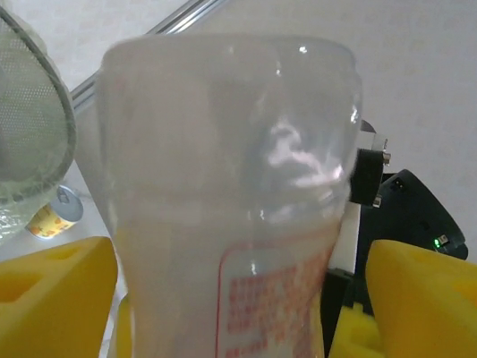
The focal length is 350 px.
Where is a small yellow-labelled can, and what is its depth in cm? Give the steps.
Pixel: (63, 213)
Edges: (41, 237), (75, 195)
Span in the image = √((75 − 41)² + (237 − 195)²) = 54 px
True span ≈ 8.8 cm
Distance = focal length × true span ÷ span in the image = 350 × 8.8 ÷ 54 = 57.0 cm
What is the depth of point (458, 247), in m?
0.212
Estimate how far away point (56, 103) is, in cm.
37.3
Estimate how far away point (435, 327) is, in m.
0.063
